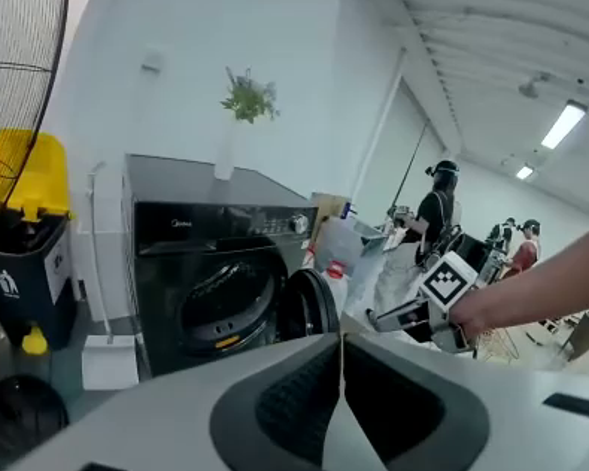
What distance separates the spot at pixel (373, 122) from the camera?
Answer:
about 203 centimetres
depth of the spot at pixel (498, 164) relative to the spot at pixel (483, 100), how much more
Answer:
about 157 centimetres
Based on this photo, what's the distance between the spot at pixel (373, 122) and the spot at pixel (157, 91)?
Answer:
about 189 centimetres
